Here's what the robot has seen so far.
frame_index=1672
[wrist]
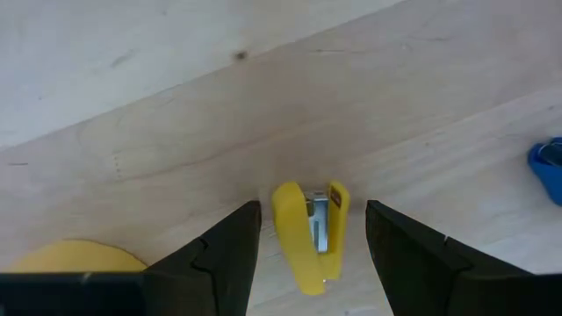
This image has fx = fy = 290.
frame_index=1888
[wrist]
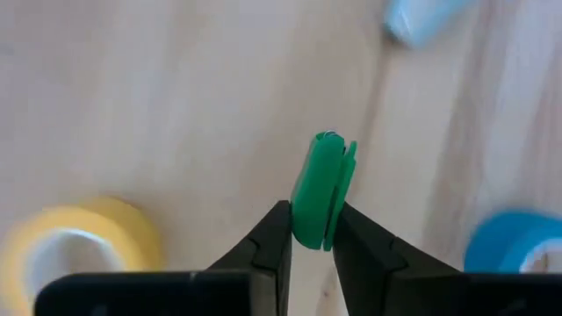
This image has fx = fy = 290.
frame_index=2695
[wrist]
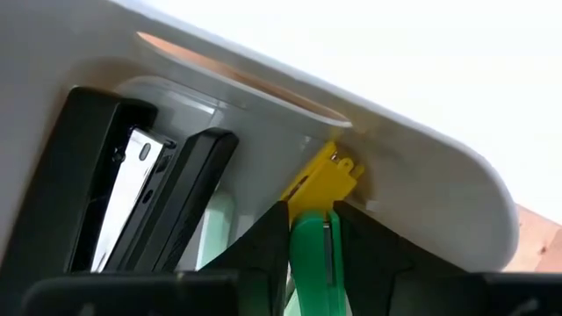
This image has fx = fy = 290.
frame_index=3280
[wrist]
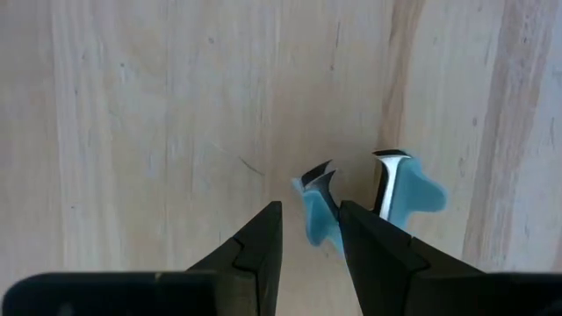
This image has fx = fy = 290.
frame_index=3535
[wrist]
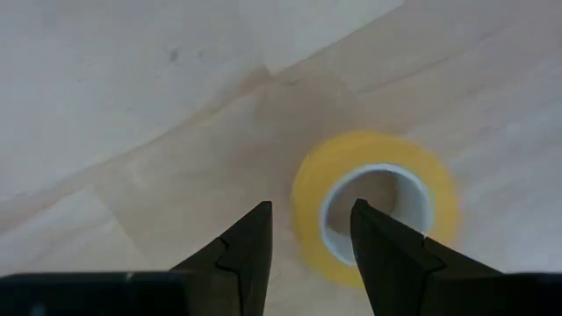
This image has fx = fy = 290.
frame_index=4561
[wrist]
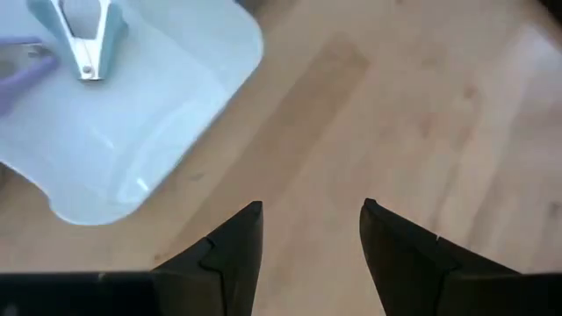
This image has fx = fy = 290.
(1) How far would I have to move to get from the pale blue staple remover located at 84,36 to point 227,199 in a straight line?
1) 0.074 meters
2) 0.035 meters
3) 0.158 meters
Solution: 3
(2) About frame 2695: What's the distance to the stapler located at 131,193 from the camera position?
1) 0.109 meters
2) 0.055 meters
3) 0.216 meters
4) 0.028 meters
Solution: 1
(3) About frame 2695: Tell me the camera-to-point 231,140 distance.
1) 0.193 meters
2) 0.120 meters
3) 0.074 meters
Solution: 2
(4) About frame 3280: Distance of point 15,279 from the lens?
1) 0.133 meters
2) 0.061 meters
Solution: 1
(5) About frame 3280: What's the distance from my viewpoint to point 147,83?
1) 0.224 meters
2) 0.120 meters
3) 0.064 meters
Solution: 2
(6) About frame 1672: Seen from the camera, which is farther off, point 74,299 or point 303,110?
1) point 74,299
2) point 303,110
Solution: 2
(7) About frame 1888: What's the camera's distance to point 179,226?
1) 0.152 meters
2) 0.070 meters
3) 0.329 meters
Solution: 1
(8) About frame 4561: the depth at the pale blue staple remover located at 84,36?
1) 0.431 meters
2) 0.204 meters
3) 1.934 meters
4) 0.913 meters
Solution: 2
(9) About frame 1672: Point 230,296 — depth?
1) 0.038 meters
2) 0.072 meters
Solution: 2
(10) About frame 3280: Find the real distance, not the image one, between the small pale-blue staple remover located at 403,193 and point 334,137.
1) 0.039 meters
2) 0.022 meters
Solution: 1
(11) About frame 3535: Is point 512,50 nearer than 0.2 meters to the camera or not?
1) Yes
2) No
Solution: 1
